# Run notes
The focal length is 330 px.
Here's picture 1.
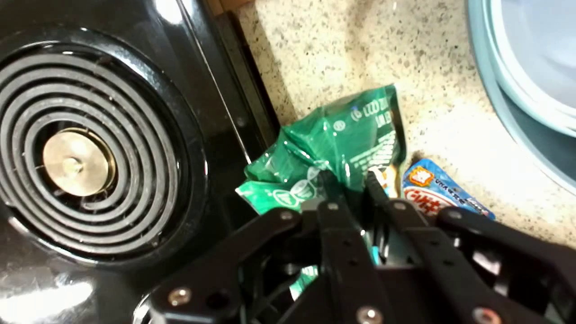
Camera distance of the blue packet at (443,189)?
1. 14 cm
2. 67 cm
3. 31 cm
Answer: 3
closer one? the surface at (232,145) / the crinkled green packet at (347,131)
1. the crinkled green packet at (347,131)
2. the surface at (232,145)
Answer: 1
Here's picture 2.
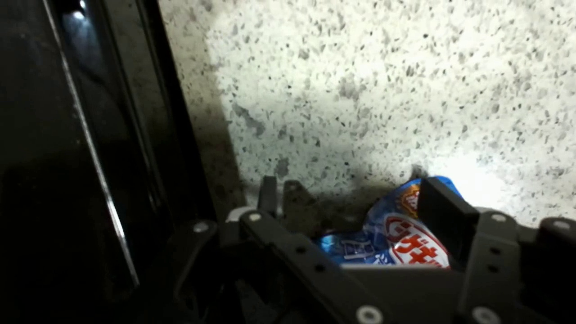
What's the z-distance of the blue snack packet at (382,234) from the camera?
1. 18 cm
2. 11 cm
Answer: 1
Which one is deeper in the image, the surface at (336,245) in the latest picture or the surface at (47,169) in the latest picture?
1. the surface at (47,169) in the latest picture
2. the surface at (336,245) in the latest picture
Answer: 2
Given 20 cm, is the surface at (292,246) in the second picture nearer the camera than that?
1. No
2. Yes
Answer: 2
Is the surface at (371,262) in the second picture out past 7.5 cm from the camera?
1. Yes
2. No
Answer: 1
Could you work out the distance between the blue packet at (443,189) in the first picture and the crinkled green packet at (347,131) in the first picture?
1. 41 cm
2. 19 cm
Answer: 2
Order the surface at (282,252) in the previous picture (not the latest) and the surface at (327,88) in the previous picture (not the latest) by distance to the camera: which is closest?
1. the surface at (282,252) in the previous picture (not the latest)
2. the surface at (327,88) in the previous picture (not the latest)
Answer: 1
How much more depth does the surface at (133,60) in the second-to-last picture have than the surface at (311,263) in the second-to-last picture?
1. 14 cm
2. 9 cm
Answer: 1
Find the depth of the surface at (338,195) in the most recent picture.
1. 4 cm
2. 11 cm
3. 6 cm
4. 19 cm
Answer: 4
